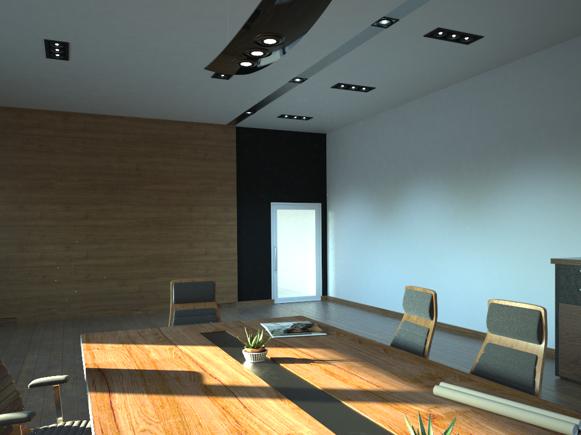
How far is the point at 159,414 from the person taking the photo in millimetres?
2028

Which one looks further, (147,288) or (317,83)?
(147,288)

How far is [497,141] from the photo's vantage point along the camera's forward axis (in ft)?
22.2

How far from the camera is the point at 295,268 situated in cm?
1094

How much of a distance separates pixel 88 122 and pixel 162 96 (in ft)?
6.47

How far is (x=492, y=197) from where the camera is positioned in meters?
6.86

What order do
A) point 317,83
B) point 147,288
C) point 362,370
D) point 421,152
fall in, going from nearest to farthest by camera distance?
point 362,370
point 317,83
point 421,152
point 147,288

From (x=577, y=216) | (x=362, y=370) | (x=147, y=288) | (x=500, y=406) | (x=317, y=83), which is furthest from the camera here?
(x=147, y=288)

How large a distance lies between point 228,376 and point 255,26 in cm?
176

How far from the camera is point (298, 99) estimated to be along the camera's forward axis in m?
8.30

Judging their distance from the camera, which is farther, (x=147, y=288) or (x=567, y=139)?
(x=147, y=288)

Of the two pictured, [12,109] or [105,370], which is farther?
[12,109]

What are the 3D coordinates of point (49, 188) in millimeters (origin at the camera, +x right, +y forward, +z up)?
(-4242, 8852, 924)

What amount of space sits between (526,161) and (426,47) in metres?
1.91

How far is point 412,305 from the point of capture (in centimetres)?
362

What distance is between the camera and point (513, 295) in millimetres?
6560

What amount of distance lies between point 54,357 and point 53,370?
2.13 ft

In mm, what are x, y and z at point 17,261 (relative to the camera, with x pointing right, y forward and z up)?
(-4709, 8663, -357)

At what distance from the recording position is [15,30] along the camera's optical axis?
17.6ft

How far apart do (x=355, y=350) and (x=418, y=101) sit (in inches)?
244

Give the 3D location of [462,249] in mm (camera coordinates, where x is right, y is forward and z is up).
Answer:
(2525, 7396, -130)

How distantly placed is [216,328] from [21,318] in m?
6.37

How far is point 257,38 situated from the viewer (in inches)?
102
